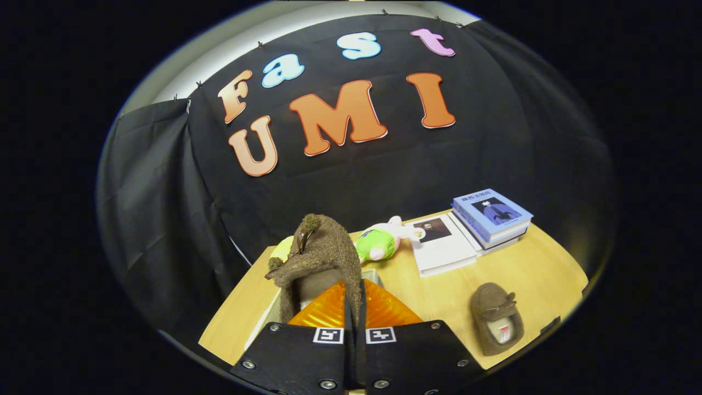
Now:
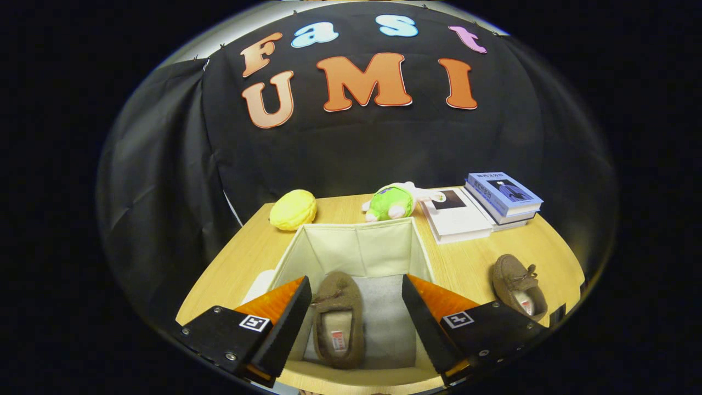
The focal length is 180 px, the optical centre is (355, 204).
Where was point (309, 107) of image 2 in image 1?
[291, 152]
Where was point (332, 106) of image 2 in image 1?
[311, 150]
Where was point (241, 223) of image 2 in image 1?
[250, 263]
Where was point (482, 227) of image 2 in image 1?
[466, 256]
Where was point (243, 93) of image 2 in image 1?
[229, 141]
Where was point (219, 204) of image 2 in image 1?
[226, 247]
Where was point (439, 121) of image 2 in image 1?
[418, 146]
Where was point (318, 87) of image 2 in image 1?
[295, 131]
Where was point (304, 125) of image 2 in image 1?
[290, 171]
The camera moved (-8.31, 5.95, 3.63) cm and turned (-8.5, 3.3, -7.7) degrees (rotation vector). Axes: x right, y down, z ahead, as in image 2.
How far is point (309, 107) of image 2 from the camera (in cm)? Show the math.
In image 1: (291, 152)
Lens distortion: too large to triangulate
Estimated depth ≈ 60.5 cm
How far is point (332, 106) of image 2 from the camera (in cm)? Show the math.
In image 1: (311, 150)
Lens distortion: too large to triangulate
Estimated depth ≈ 60.0 cm
